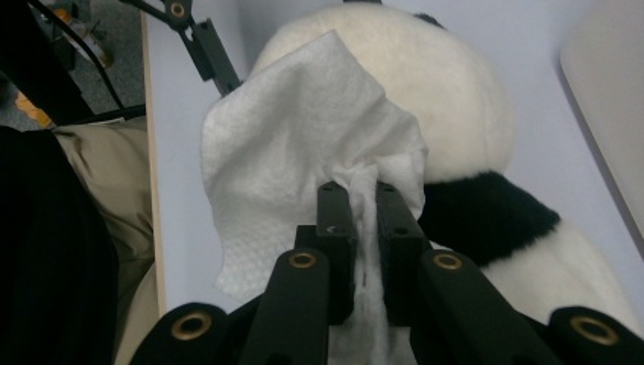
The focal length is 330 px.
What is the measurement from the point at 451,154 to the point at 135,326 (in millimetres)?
318

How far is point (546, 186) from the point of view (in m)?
0.23

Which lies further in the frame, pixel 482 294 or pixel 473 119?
pixel 473 119

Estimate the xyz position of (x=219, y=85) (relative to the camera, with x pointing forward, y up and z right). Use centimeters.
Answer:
(14.6, 4.3, -4.5)

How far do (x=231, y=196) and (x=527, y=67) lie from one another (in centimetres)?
26.9

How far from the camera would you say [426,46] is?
0.492ft

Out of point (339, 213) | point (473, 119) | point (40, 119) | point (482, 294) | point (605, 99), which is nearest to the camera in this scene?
point (482, 294)

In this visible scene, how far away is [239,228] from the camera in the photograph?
11.2 cm

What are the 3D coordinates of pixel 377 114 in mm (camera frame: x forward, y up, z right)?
(109, 22, 18)

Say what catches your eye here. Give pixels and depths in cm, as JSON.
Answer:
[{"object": "panda", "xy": [454, 84], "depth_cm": 14.3}, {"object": "white wipe", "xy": [295, 143], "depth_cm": 10.8}]

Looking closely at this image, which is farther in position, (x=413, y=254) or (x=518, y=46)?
(x=518, y=46)

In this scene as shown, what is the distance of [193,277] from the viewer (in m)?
0.21

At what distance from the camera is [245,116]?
9.4 centimetres

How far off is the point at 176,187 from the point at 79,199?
154 millimetres

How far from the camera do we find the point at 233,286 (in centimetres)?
10.6

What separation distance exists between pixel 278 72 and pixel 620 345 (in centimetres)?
9.1

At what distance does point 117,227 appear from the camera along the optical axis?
13.49 inches

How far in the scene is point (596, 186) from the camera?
228 mm
